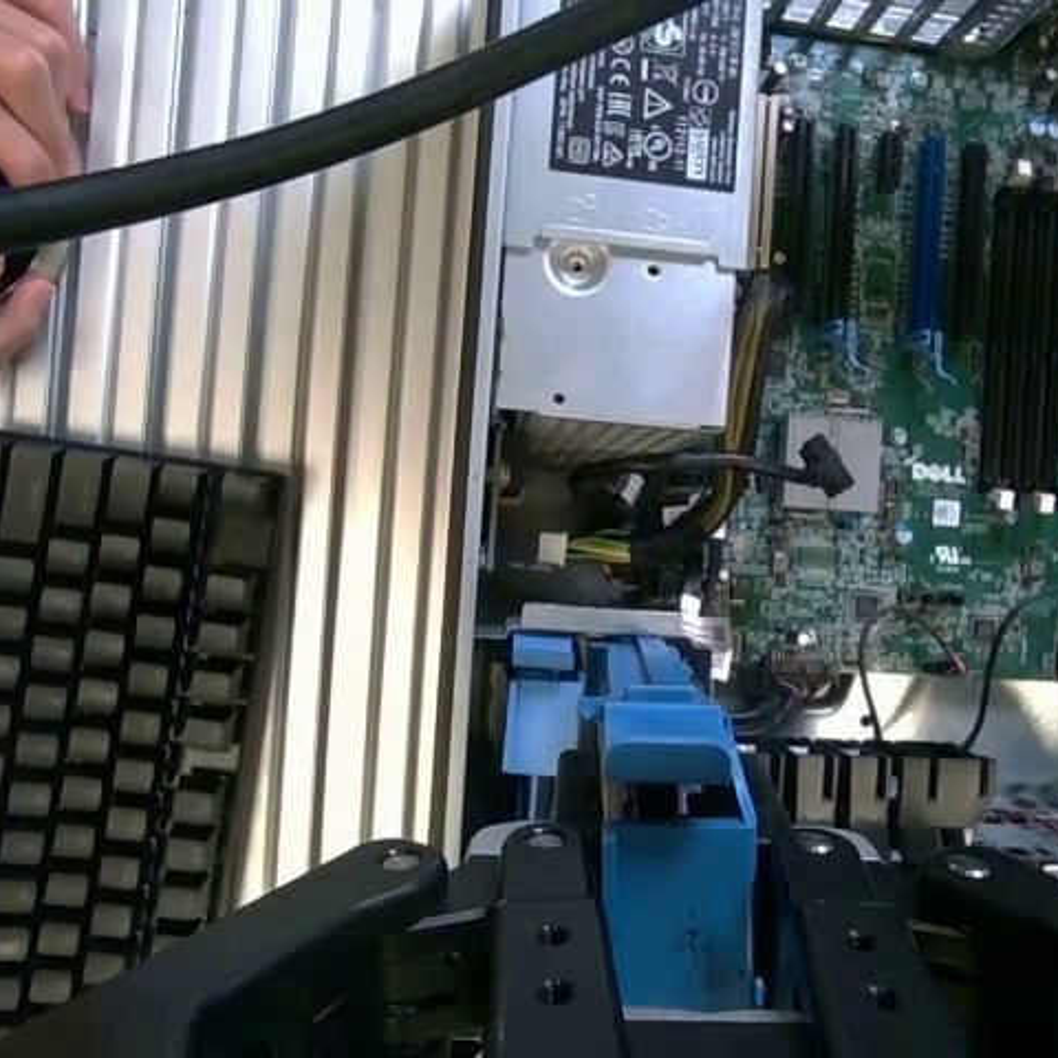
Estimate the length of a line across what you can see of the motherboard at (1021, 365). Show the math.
Actual size ≈ 25.8 cm
Opposite edges: (1005, 614), (1042, 62)
Size in pixels = √((1042 - 1005)² + (614 - 62)²) = 553 px
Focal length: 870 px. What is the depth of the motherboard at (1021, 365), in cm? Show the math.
Depth = focal length · actual size / size in pixels = 870 · 25.8 / 553 = 40.6 cm
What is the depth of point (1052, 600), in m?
0.403
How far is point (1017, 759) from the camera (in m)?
0.411
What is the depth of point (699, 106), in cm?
22.9
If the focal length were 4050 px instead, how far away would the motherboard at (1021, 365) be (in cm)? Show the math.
Depth = focal length · actual size / size in pixels = 4050 · 25.8 / 553 = 189.0 cm
